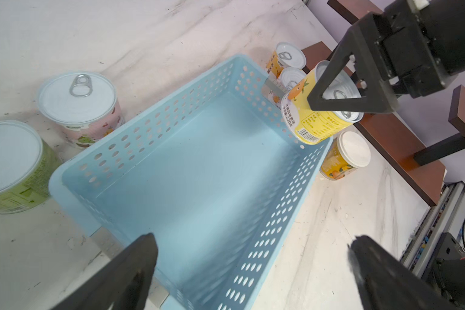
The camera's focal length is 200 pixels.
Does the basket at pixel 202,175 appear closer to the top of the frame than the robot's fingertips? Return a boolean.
True.
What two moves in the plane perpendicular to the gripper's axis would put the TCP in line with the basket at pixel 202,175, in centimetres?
Move 8.3 cm to the left and 10.7 cm down.
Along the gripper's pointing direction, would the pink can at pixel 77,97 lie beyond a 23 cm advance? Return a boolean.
false
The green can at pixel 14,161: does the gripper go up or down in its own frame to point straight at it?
Move the gripper down.
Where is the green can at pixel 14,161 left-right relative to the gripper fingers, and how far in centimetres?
Approximately 22.9 cm to the left.
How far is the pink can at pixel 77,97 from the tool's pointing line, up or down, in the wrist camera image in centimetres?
1.3 cm up relative to the gripper axis.
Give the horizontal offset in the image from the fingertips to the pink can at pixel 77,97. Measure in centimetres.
21.2 cm to the left, approximately.
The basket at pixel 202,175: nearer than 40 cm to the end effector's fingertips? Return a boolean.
true
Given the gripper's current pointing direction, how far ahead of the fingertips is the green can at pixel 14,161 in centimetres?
9.8 cm or so.
